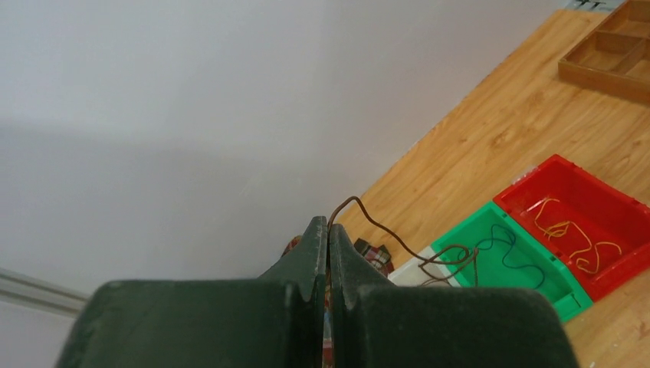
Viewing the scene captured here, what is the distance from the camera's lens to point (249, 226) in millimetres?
679

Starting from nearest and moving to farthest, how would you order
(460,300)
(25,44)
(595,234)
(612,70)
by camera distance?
(460,300) < (25,44) < (595,234) < (612,70)

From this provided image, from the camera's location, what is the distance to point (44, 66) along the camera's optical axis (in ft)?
1.359

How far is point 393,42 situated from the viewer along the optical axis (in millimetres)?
622

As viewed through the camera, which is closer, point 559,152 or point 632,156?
point 632,156

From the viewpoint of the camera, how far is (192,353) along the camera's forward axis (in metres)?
0.030

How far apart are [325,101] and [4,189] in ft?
1.647

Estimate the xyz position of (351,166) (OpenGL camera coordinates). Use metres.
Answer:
(0.045, 0.045, -0.725)

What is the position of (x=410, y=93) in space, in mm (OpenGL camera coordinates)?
(168, 199, -698)

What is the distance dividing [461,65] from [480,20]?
0.093m

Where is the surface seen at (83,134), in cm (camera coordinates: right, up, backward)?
(-35.4, 7.6, -46.9)

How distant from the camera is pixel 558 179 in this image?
1.694 feet

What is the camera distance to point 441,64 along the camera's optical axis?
27.44 inches

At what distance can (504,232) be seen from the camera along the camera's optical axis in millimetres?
530

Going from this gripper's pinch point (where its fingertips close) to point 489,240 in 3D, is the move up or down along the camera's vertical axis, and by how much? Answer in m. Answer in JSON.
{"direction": "down", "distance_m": 0.071}

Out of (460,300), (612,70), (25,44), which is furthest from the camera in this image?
(612,70)

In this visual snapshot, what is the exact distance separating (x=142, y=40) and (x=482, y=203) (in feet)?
1.993

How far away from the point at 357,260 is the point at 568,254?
0.525 meters

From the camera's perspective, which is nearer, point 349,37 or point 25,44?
point 25,44

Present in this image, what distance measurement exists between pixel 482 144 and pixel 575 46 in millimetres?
251

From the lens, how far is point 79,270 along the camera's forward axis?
0.562m

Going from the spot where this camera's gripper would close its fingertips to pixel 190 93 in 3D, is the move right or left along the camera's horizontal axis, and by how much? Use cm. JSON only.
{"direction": "left", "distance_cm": 21.5}

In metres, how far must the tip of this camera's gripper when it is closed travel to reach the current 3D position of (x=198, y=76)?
0.446

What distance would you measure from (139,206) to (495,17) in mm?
798

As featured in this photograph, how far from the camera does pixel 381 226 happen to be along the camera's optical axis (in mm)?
692

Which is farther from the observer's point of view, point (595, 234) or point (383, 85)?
point (383, 85)

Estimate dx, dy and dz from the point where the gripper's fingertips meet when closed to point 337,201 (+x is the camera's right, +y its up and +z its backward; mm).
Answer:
(16, -13, -607)
